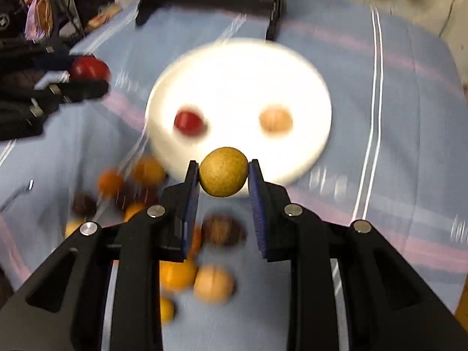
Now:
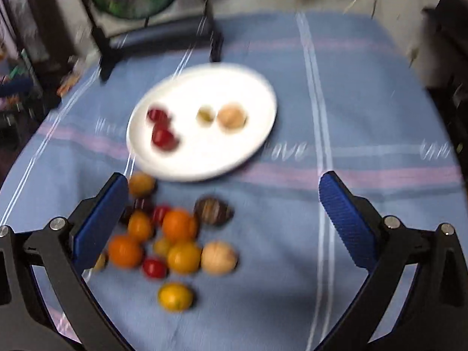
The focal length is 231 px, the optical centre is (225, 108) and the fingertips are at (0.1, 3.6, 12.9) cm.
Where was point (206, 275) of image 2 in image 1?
[195, 296]
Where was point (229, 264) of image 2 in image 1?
[223, 295]
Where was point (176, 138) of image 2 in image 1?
[203, 123]
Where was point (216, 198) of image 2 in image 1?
[231, 217]
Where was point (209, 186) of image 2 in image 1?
[227, 196]
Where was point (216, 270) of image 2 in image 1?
[208, 298]
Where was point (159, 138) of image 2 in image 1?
[184, 122]
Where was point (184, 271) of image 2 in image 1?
[173, 285]
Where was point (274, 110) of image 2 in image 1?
[327, 125]
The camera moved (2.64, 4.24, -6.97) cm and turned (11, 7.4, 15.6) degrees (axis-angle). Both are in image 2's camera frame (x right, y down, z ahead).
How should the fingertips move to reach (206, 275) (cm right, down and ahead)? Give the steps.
Same point in image 1: (195, 296)
Lens distortion: too large to triangulate
Estimated depth ≈ 21.0 cm
Right of the camera ≈ -2.2 cm
Down from the camera ≈ 18.9 cm
Offset = (right, down, depth) − fingertips = (-2.2, 18.9, 21.0) − (0.1, 3.6, 12.9) = (-2.3, 15.3, 8.1) cm
If I closed now, would that point be between the fingertips? no
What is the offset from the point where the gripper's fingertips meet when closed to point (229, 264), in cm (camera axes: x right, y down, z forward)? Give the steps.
Same point in image 1: (223, 295)
Lens distortion: too large to triangulate
Estimated depth ≈ 20.2 cm
Right of the camera ≈ 0.4 cm
Down from the camera ≈ 16.3 cm
Offset = (right, down, depth) − fingertips = (0.4, 16.3, 20.2) − (0.1, 3.6, 12.9) = (0.3, 12.7, 7.3) cm
If I closed now, would that point be between the fingertips? no
